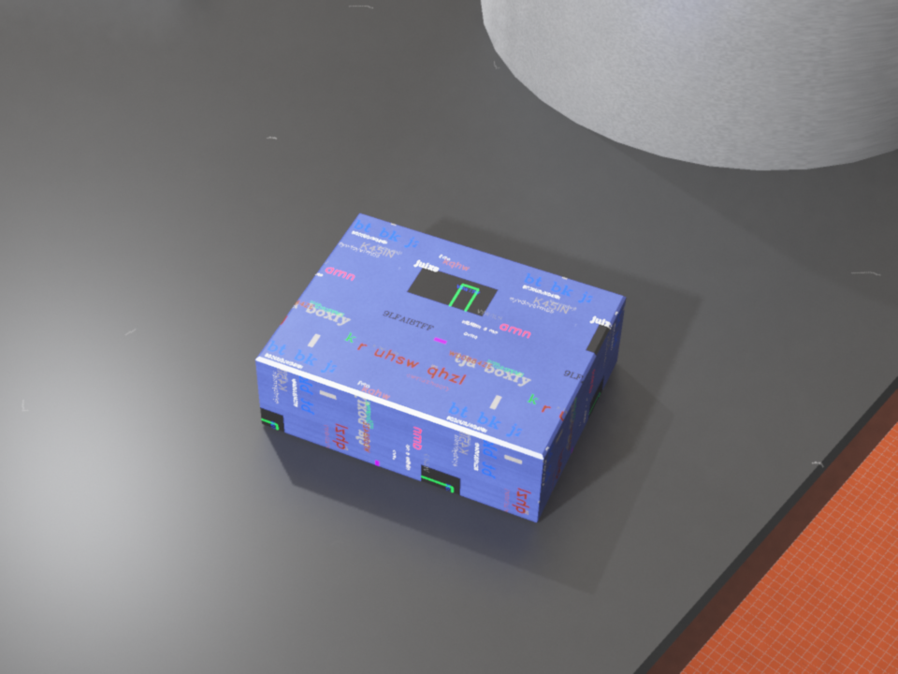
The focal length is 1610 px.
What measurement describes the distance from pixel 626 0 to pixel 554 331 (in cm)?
12.7

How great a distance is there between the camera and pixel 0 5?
0.610m

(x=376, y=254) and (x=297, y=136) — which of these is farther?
(x=297, y=136)

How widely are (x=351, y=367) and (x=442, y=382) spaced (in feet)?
0.085

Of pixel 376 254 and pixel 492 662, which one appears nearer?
pixel 492 662

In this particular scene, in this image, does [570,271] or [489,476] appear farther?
[570,271]

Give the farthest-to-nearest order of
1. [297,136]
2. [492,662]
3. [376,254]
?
1. [297,136]
2. [376,254]
3. [492,662]

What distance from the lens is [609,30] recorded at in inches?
20.93

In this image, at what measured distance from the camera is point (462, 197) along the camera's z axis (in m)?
0.540

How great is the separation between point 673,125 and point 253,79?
6.03 inches

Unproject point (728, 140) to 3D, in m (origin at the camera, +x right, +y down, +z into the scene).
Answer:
(0.095, -0.066, 0.545)

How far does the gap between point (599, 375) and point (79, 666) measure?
0.166 meters

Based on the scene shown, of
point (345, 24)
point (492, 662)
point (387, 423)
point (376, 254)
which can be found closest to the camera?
point (492, 662)

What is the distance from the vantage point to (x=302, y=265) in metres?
0.516

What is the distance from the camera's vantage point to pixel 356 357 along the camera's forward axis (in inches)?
17.68

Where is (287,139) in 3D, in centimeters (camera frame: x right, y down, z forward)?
(-5.6, -6.9, 55.9)

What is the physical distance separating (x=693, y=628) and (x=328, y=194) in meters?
0.197

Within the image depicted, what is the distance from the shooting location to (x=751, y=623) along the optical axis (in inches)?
54.46

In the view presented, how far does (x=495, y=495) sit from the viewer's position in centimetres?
44.6

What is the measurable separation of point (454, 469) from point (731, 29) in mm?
174

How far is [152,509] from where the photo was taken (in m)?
0.448

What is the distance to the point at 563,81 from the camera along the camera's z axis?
0.562m

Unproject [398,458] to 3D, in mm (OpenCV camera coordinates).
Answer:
(-14, 34, 453)
